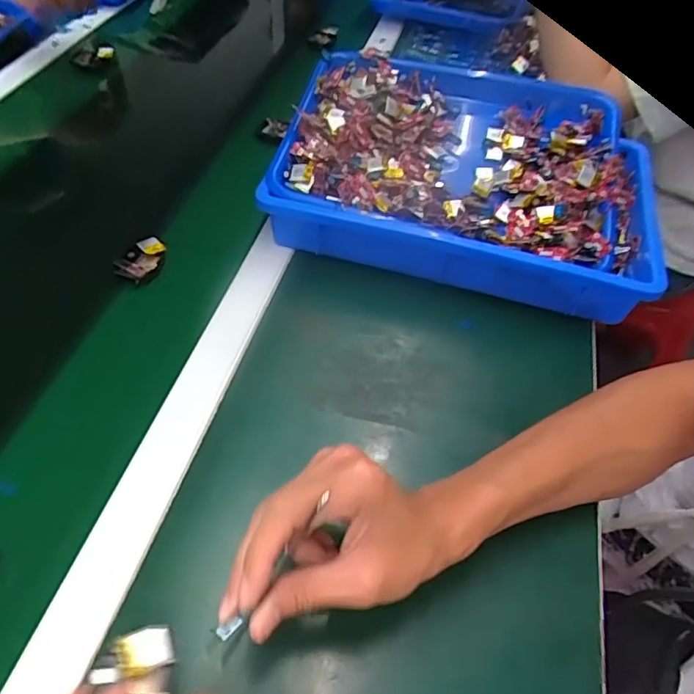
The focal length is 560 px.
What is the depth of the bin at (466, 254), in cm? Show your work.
Endpoints: (256, 190), (666, 286)
Physical size ≈ 43.7 cm
Size in the image = √((666 − 256)² + (286 − 190)²) = 421 px
Distance from the camera = focal length × physical size ÷ size in the image = 560 × 43.7 ÷ 421 = 58.1 cm
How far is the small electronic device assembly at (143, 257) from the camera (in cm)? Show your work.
Endpoints: (122, 278), (163, 242)
Physical size ≈ 5.3 cm
Size in the image = √((163 − 122)² + (278 − 242)²) = 55 px
Distance from the camera = focal length × physical size ÷ size in the image = 560 × 5.3 ÷ 55 = 54.0 cm
